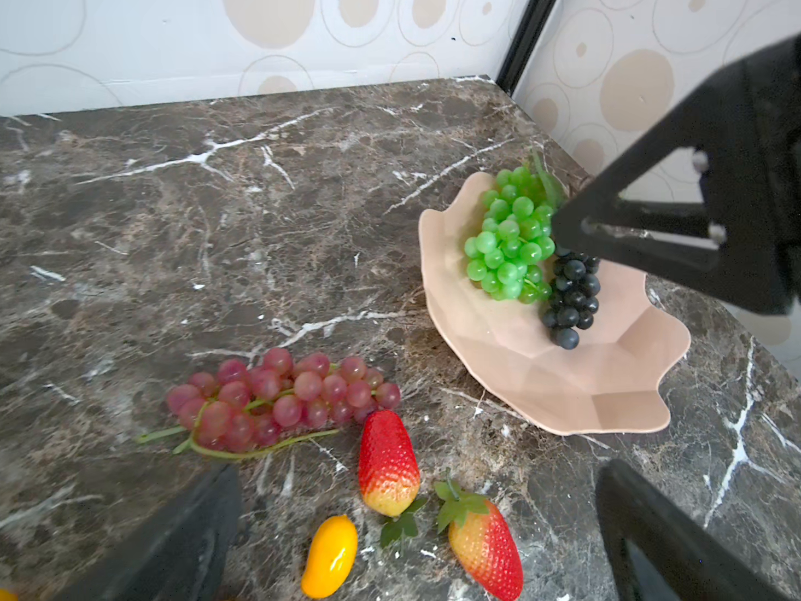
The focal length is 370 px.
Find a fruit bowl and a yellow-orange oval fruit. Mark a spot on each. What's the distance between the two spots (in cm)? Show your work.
Fruit bowl: pixel (586, 389), depth ≈ 32.0 cm
Yellow-orange oval fruit: pixel (334, 544), depth ≈ 21.7 cm
Difference across the image ≈ 20.4 cm
Depth difference = 32.0 − 21.7 = 10.3 cm
Total distance = √(difference across the image² + depth difference²) = √(20.4² + 10.3²) = 22.9 cm
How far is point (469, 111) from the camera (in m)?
0.58
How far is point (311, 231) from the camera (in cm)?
36.8
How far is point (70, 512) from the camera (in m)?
0.21
